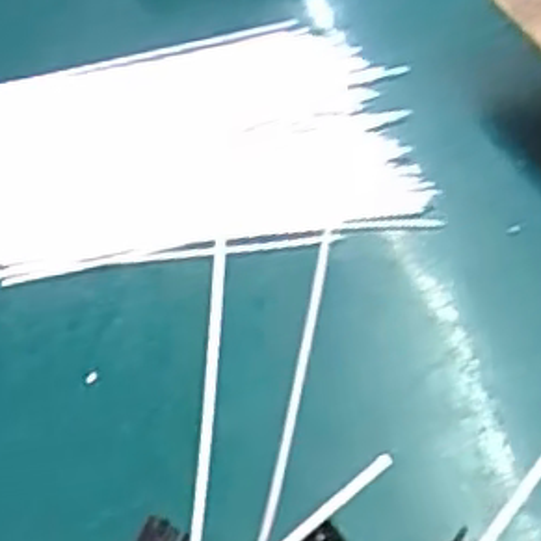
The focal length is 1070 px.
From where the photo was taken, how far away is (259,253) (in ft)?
1.157

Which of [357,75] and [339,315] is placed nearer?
[339,315]

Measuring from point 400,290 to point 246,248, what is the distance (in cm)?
5.2

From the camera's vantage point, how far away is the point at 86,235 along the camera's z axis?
351mm

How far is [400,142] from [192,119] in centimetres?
7.6

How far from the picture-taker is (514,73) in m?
0.414

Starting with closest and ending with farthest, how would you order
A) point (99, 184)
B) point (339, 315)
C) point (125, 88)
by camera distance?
1. point (339, 315)
2. point (99, 184)
3. point (125, 88)

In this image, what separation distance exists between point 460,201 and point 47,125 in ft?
0.499

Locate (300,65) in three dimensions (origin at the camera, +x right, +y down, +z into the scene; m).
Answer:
(0.012, -0.080, 0.414)

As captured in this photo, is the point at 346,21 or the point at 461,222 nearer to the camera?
the point at 461,222

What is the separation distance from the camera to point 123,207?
359mm

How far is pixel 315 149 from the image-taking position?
378mm

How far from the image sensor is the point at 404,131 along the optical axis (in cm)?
39.0

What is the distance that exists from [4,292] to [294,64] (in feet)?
0.488

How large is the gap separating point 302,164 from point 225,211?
34 mm

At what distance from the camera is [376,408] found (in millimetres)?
311

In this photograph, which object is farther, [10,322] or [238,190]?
[238,190]

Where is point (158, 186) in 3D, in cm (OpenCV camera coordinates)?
(-3.8, -2.9, 36.6)

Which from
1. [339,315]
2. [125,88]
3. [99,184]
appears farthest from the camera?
[125,88]

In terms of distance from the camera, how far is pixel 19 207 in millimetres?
359

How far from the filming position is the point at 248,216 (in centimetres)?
35.9

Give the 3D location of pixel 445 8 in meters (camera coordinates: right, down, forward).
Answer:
(0.073, -0.109, 0.441)

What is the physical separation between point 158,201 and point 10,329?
0.222 feet
